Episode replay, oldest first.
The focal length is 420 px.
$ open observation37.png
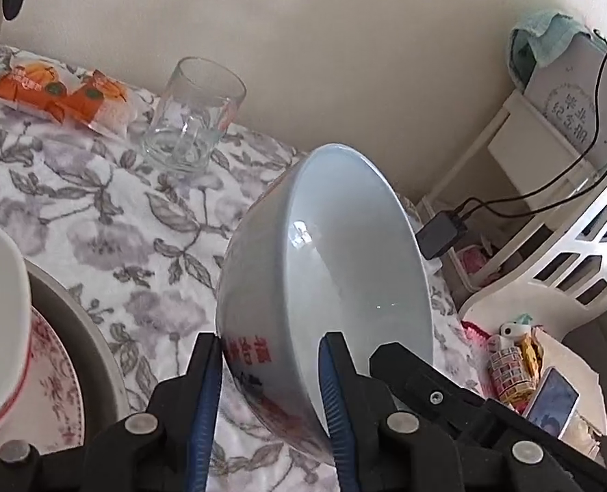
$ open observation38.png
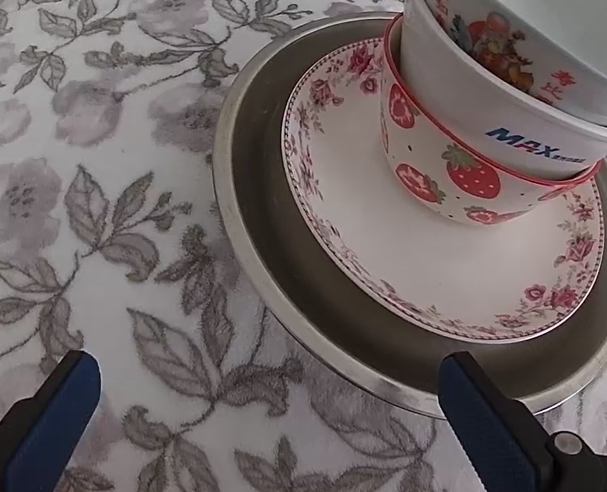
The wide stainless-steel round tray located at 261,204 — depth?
16.6 cm
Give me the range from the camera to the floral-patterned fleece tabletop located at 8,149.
22.2 cm
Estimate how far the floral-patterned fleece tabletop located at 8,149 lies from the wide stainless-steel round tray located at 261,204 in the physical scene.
19.1 cm
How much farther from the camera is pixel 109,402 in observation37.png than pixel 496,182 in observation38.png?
6.1 cm
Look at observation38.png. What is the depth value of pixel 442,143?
14.5 cm
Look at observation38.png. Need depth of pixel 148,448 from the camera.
17.4 cm
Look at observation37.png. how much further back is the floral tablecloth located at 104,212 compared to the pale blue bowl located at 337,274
16.7 cm
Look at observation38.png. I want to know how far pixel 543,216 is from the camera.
20.7 cm
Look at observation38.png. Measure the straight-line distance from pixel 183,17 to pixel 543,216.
28.8 cm
